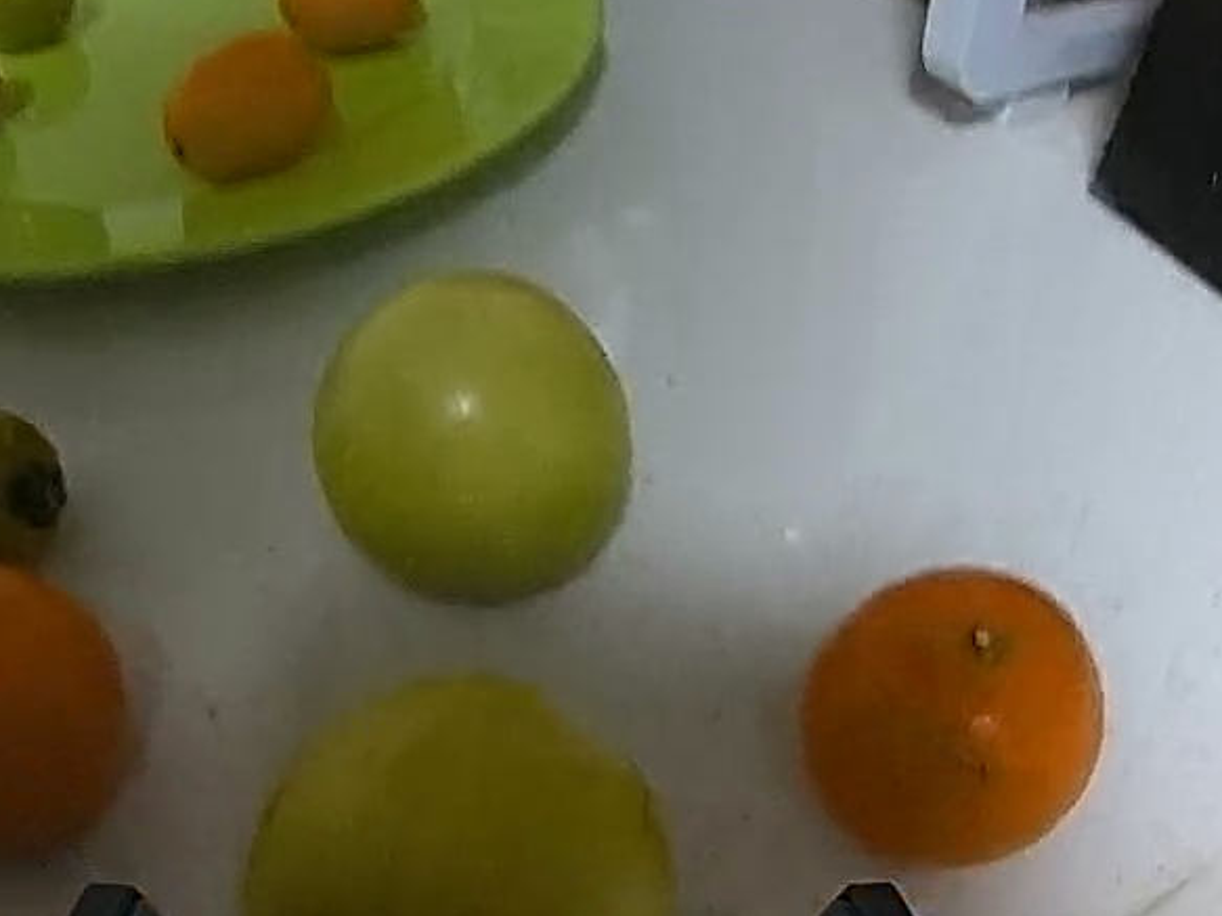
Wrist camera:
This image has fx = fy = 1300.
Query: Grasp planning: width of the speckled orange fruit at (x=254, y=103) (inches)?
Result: About 1.4 inches across.
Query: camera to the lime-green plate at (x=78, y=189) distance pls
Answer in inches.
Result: About 11.0 inches from the camera.
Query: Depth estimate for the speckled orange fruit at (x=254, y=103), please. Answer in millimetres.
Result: Somewhere near 258 millimetres.
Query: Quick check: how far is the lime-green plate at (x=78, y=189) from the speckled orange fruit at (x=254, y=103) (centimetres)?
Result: 5.1 centimetres or so.
